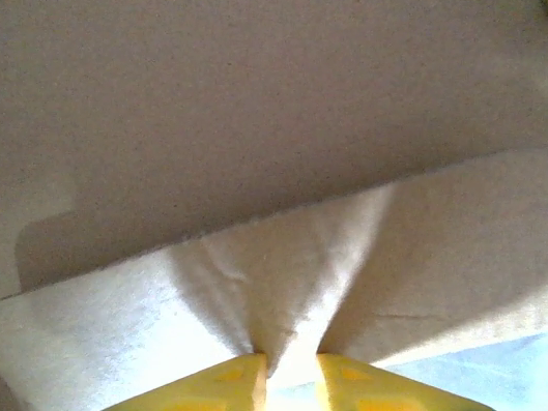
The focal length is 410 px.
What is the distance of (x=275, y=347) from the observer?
96mm

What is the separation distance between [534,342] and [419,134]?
0.174 ft

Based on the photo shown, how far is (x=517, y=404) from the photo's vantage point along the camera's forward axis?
0.090m

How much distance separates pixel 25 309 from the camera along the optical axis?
107 mm

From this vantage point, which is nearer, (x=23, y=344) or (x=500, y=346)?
(x=500, y=346)

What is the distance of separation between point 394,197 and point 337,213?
13 mm

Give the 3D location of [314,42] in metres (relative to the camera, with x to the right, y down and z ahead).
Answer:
(0.008, -0.034, 0.086)

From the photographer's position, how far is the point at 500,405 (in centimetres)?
9.0

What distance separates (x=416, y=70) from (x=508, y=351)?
0.065m

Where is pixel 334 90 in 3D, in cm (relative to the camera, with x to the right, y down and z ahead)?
(1.3, -2.4, 8.6)

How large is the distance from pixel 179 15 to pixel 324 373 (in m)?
0.081

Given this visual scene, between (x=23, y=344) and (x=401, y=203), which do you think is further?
(x=23, y=344)

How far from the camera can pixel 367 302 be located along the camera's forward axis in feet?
0.297

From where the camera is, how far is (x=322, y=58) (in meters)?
0.086

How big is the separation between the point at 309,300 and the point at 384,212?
2.6 centimetres

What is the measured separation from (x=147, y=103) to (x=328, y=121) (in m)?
0.042

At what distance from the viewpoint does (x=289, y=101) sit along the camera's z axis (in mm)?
88

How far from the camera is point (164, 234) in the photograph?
97mm

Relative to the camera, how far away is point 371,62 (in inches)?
3.31

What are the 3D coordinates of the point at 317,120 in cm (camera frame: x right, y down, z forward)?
(0.9, -1.8, 8.7)
